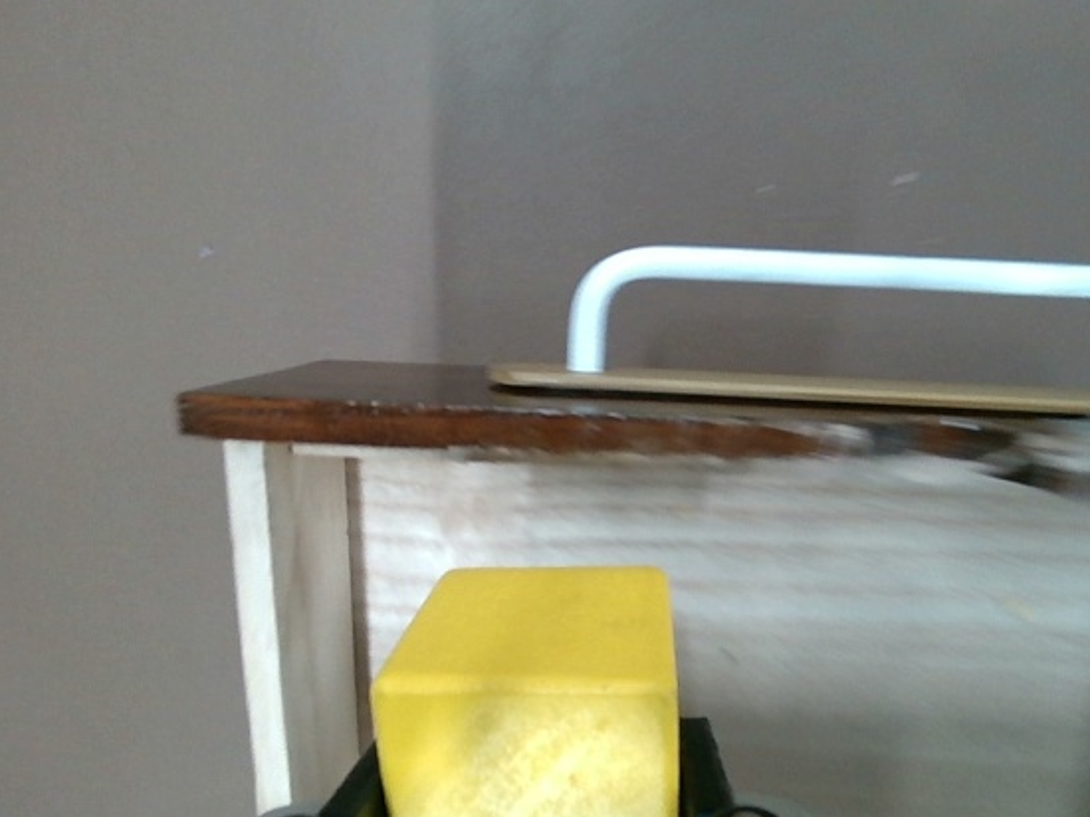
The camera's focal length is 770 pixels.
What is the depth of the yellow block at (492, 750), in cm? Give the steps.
True size ≈ 4.9 cm
Edges: (380, 752), (677, 748)
Apparent size = √((677 − 380)² + (752 − 748)²) = 297 px
Depth = focal length × true size ÷ apparent size = 770 × 4.9 ÷ 297 = 12.7 cm
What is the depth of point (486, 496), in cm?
23.2
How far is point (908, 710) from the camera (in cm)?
24.7
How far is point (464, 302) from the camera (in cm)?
32.1
